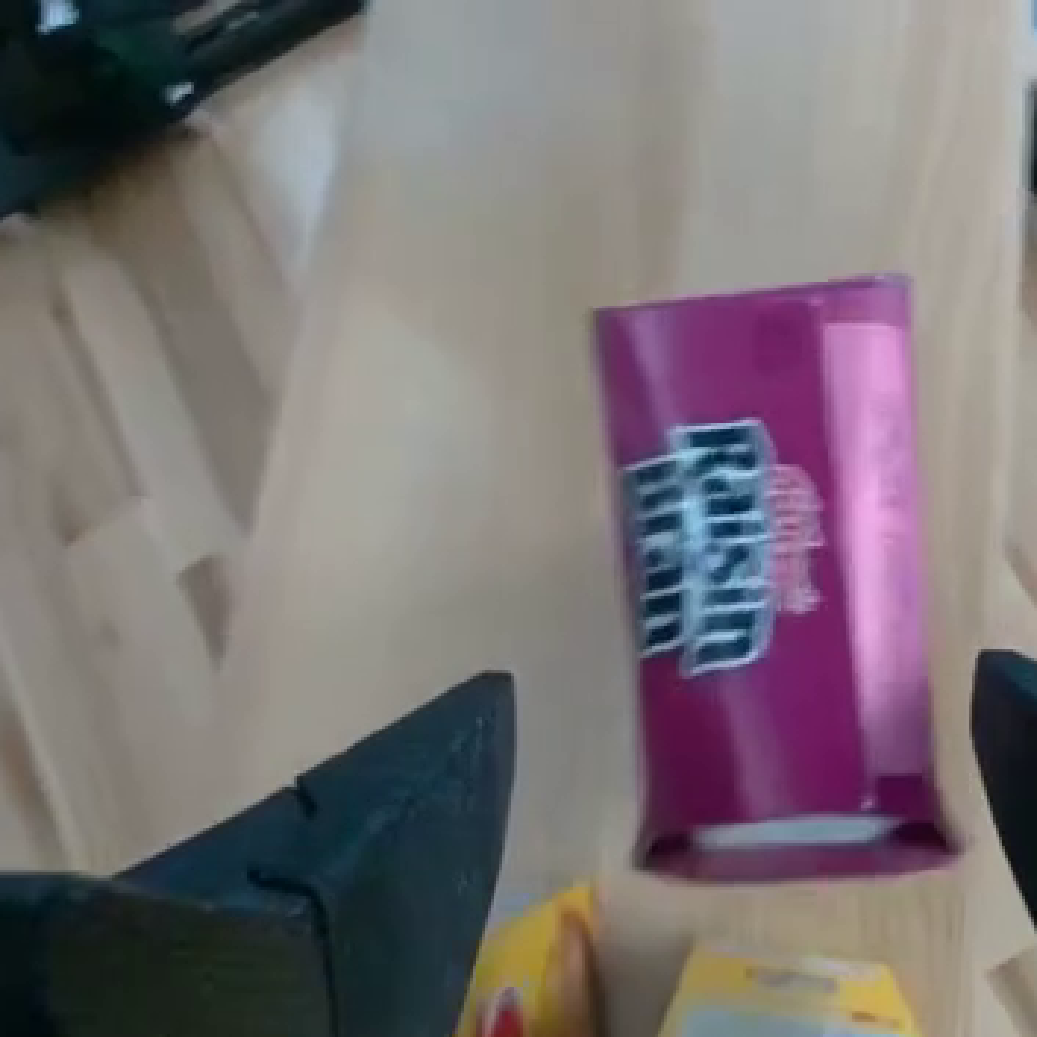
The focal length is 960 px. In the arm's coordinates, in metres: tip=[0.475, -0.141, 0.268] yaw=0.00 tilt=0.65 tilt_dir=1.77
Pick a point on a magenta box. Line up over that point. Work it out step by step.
Magenta box: at (774, 574)
Going straight down, the gripper lands at: (752, 693)
Error right in the picture ≈ 0.004 m
Error up in the picture ≈ 0.012 m
Picture right, in the arm's axes = (cos(yaw), sin(yaw)) = (cos(0.00), sin(0.00)) = (1.000, 0.000)
Picture up, in the arm's axes = (-sin(yaw), cos(yaw)) = (0.000, 1.000)
Move = error right · picture right + error up · picture up = 0.004 · (1.000, 0.000) + 0.012 · (0.000, 1.000) = (0.004, 0.012) m
Target = tip + move = (0.475, -0.141) + (0.004, 0.012) = (0.479, -0.129) m
Length of the move = √(0.004² + 0.012²) = 0.013 m
Lined up before moving (within 0.02 m)? 0.013 < 0.02, so yes
